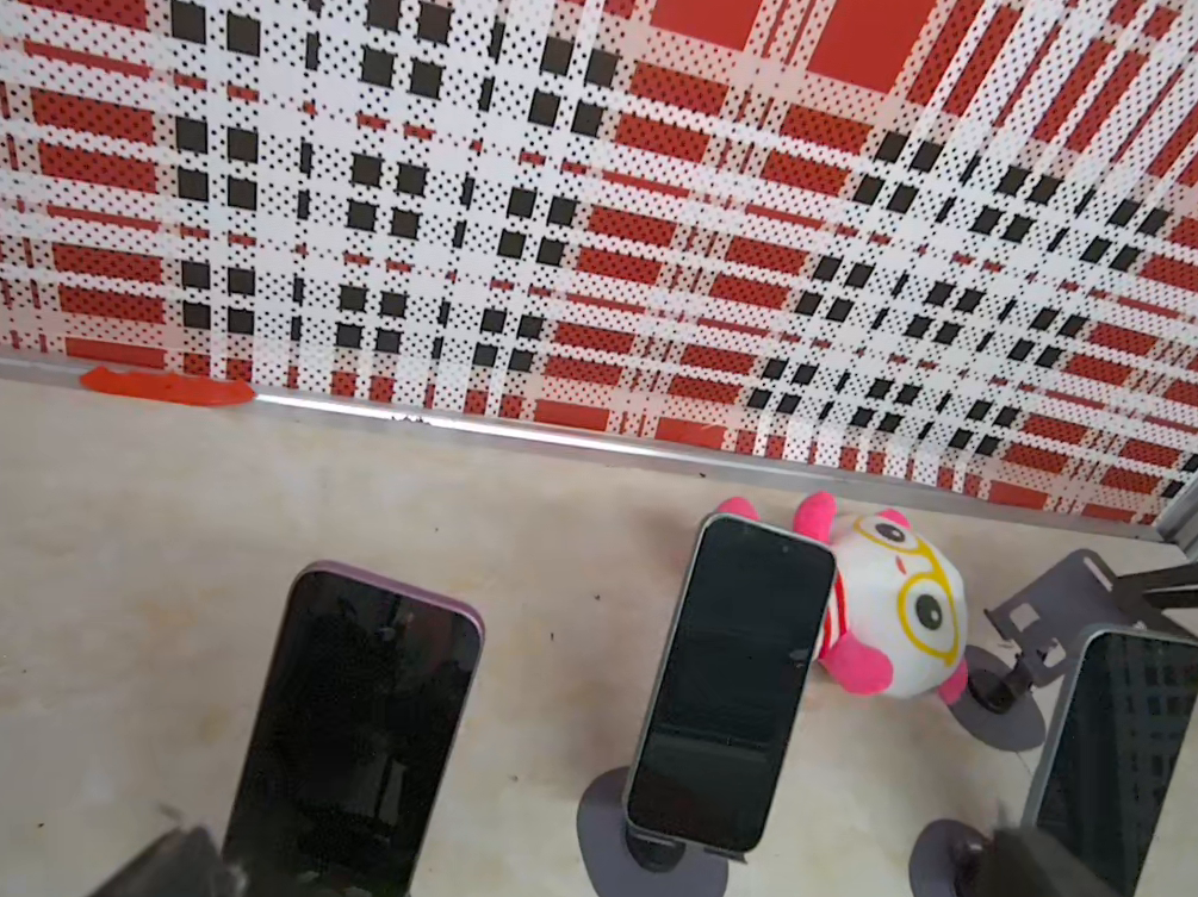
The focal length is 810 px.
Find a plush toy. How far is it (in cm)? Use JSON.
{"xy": [893, 637], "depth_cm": 52.1}
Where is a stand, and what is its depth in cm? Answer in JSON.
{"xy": [663, 880], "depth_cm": 42.7}
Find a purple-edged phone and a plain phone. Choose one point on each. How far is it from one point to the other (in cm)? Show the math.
Purple-edged phone: pixel (377, 656), depth ≈ 28.9 cm
Plain phone: pixel (758, 583), depth ≈ 38.4 cm
Difference across the image ≈ 15.6 cm
Depth difference = 38.4 - 28.9 = 9.5 cm
Straight-line distance = √(difference across the image² + depth difference²) = √(15.6² + 9.5²) = 18.3 cm
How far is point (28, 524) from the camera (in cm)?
47.4
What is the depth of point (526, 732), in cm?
46.7
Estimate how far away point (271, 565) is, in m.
0.502
